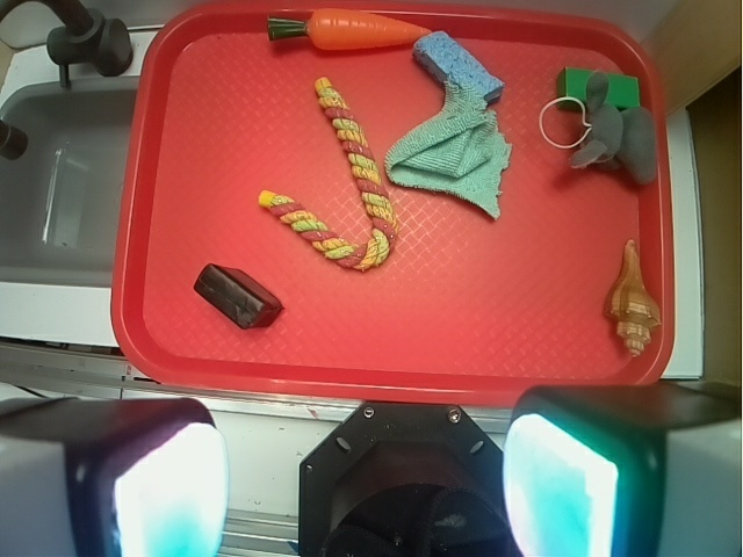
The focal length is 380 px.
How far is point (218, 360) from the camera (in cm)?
30.8
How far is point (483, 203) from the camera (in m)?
0.31
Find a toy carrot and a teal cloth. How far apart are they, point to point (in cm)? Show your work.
Toy carrot: pixel (360, 27), depth ~ 31.6 cm
Teal cloth: pixel (452, 158), depth ~ 30.9 cm
Offset in the image plane ~ 13.8 cm
Depth offset = 31.6 - 30.9 = 0.7 cm
Distance = sqrt(offset in the image plane**2 + depth offset**2) = sqrt(13.8**2 + 0.7**2) = 13.8 cm
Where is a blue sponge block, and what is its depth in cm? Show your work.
Location: (456, 64)
Edges: (422, 37), (492, 102)
Apparent size = sqrt((492 - 422)**2 + (102 - 37)**2) = 96 px
True size ~ 8.1 cm
Depth = focal length * true size / apparent size = 380 * 8.1 / 96 = 32.1 cm
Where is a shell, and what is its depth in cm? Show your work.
Location: (633, 306)
Edges: (606, 307), (648, 293)
Apparent size = sqrt((648 - 606)**2 + (307 - 293)**2) = 44 px
True size ~ 3.3 cm
Depth = focal length * true size / apparent size = 380 * 3.3 / 44 = 28.5 cm
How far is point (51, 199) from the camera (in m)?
0.34
